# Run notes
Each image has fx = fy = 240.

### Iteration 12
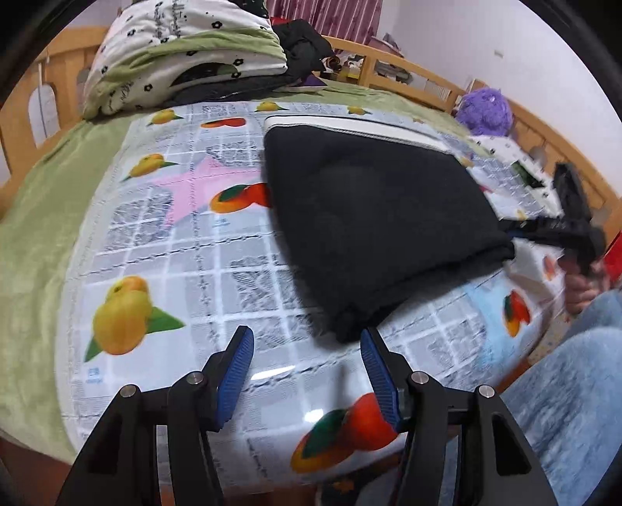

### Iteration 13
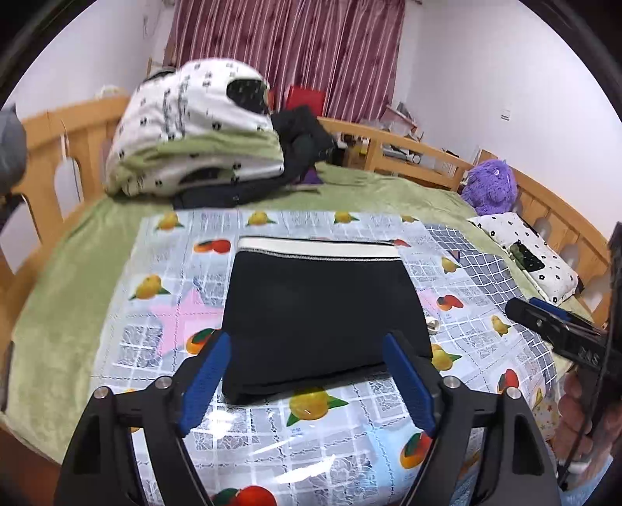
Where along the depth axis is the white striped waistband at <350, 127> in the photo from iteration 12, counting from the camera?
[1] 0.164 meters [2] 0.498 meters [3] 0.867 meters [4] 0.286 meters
[4]
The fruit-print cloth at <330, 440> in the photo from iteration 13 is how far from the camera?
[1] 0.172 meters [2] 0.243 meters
[2]
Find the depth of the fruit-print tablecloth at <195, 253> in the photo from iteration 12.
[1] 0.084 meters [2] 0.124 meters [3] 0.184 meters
[3]
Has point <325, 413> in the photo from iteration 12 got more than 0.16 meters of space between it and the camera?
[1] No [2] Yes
[1]
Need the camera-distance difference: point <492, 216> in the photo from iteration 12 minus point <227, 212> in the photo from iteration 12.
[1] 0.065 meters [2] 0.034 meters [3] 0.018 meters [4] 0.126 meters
[2]
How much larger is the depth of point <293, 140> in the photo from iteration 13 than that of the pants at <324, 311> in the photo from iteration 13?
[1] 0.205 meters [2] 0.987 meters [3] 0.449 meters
[3]
